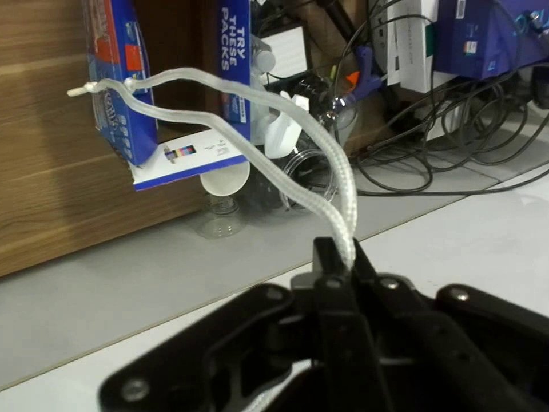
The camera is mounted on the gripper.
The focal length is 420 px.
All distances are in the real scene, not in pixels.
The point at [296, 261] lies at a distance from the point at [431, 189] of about 379 millimetres.
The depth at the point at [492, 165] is 993 millimetres.
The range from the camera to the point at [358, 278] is 140 millimetres.
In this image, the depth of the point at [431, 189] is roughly 921 millimetres.
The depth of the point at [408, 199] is 891 millimetres.
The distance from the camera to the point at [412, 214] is 842 millimetres.
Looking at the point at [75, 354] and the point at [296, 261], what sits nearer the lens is the point at [75, 354].
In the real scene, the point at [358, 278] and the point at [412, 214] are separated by 744 millimetres, point to point.
